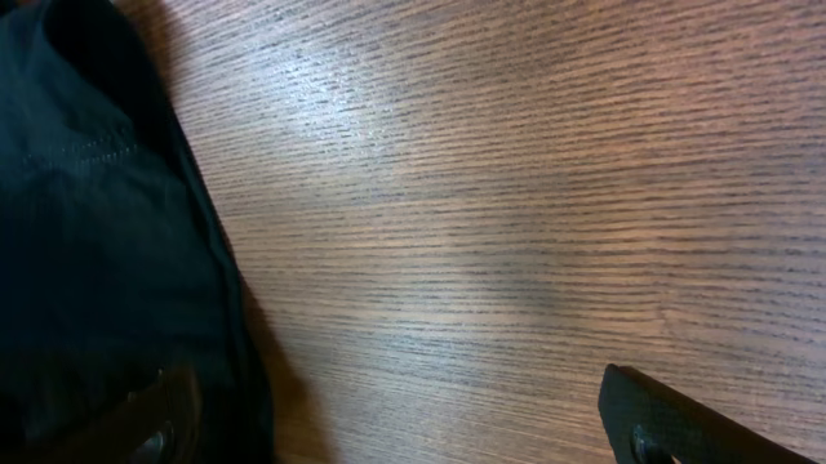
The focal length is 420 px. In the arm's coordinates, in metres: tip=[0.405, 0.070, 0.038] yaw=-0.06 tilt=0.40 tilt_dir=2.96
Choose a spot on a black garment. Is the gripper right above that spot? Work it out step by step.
Black garment: at (121, 282)
Where the gripper would land: (467, 286)
Gap right in the picture ≈ -0.168 m
Gap up in the picture ≈ -0.031 m
Picture right, in the arm's axes = (cos(yaw), sin(yaw)) = (cos(-0.06), sin(-0.06)) = (0.998, -0.060)
Picture up, in the arm's axes = (-sin(yaw), cos(yaw)) = (0.060, 0.998)
Move = gap right × picture right + gap up × picture up = -0.168 × (0.998, -0.060) + (-0.031) × (0.060, 0.998) = (-0.170, -0.021) m
New position = tip + move = (0.405, 0.070) + (-0.170, -0.021) = (0.235, 0.049) m
Length of the move = √((-0.170)² + (-0.021)²) = 0.171 m
Lined up (within 0.02 m)? 0.171 ≥ 0.02, so no
